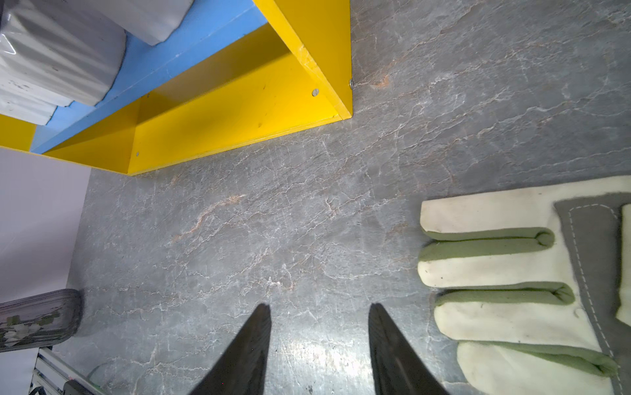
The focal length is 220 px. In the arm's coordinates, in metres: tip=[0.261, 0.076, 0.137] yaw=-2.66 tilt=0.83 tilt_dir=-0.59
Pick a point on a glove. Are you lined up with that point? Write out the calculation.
Glove: pixel (512, 273)
Spot straight below the gripper: (382, 282)
Offset right in the picture ≈ 0.094 m
Offset up in the picture ≈ 0.013 m
Picture right, in the arm's axes = (cos(yaw), sin(yaw)) = (cos(-2.66), sin(-2.66)) = (-0.886, -0.463)
Picture up, in the arm's axes = (-sin(yaw), cos(yaw)) = (0.463, -0.886)
Move = offset right * picture right + offset up * picture up = 0.094 * (-0.886, -0.463) + 0.013 * (0.463, -0.886) = (-0.077, -0.055) m
Goal = tip + move = (0.261, 0.076) + (-0.077, -0.055) = (0.184, 0.021) m
Length of the move = sqrt((-0.077)^2 + (-0.055)^2) = 0.095 m
Lined up (within 0.02 m)? 0.095 >= 0.02, so no
